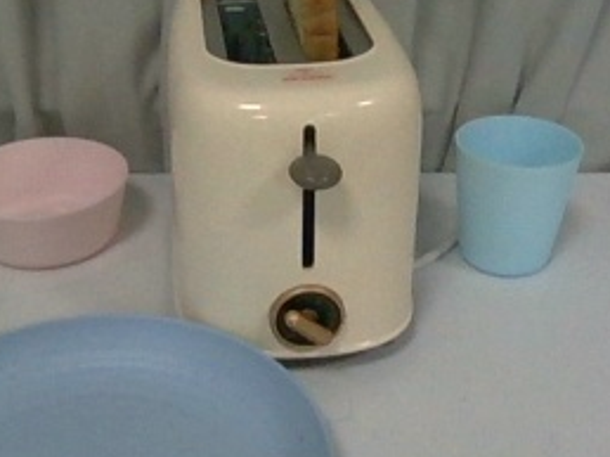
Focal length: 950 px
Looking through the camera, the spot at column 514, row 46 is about 66 cm away.
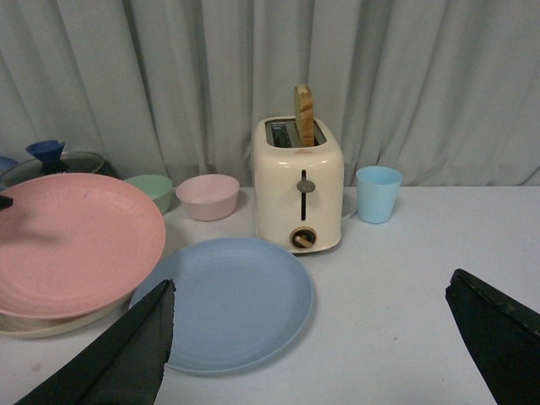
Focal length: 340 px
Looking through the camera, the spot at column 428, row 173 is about 70 cm away.
